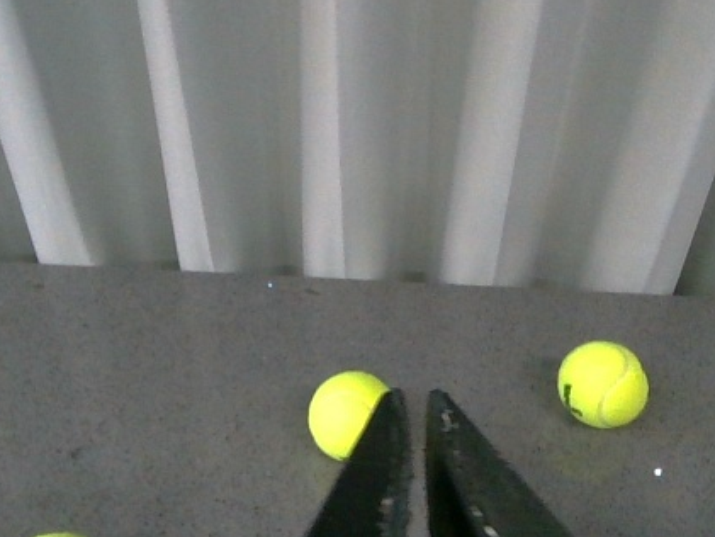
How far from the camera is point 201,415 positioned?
549 mm

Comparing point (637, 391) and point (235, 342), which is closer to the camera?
point (637, 391)

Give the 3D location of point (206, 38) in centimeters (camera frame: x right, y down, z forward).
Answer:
(-13.1, -19.9, 58.5)

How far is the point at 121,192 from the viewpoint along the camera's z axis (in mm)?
704

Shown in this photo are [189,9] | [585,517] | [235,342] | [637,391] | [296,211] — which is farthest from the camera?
[296,211]

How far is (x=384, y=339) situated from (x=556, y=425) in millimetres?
175

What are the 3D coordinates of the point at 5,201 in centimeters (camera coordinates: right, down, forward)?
(-38.0, -7.3, 72.1)

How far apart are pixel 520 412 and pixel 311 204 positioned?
277 mm

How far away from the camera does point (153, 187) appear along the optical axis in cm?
68.6

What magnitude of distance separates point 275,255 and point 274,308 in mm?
73

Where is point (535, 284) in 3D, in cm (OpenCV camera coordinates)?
(19.2, 1.7, 73.4)

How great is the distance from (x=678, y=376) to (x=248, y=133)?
458 millimetres

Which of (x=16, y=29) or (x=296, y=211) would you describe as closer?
(x=16, y=29)

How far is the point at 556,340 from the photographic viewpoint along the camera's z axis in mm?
653

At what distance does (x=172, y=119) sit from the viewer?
2.007 ft

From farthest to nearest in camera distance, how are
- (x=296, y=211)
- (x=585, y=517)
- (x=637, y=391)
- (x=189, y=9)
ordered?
(x=296, y=211) → (x=189, y=9) → (x=637, y=391) → (x=585, y=517)

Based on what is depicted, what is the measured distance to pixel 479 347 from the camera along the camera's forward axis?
0.64 meters

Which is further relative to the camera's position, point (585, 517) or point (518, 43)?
point (518, 43)

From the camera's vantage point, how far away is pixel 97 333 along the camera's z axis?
2.092 ft

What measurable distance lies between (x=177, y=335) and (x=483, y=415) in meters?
0.29

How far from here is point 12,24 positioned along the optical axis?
57.3cm

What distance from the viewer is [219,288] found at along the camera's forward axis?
709 millimetres

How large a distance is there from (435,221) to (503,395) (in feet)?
0.65
